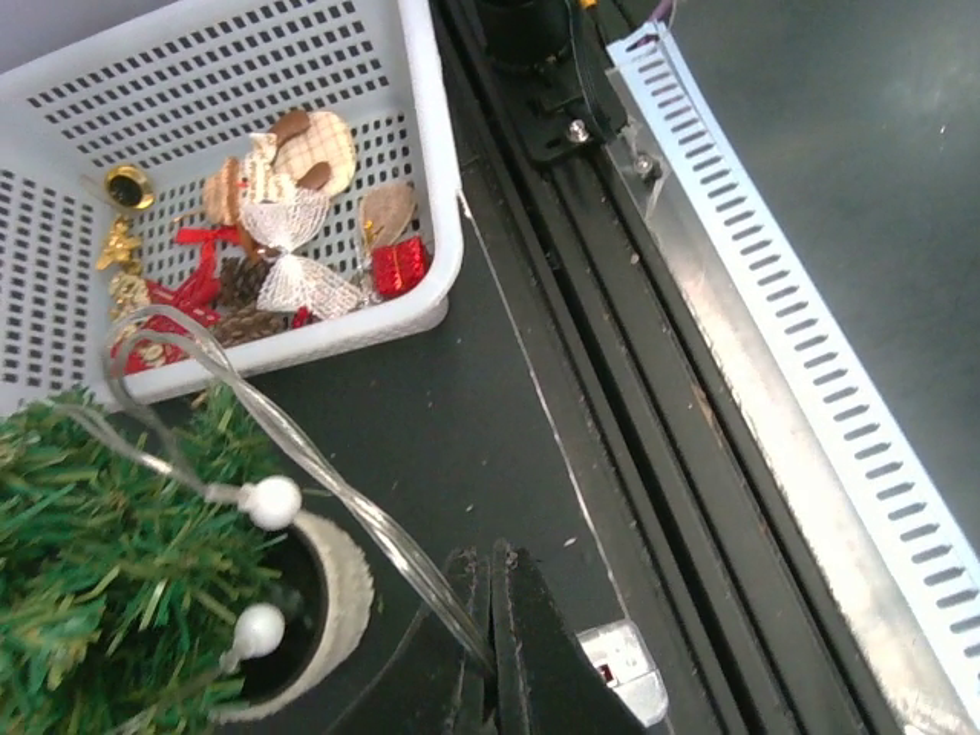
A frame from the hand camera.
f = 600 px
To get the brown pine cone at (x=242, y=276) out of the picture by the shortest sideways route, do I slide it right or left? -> Left
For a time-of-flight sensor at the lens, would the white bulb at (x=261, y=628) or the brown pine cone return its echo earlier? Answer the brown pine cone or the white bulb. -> The white bulb
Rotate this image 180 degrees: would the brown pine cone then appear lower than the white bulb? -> Yes
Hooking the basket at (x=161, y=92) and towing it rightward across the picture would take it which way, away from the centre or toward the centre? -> Toward the centre
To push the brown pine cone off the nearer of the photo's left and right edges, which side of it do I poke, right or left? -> Right
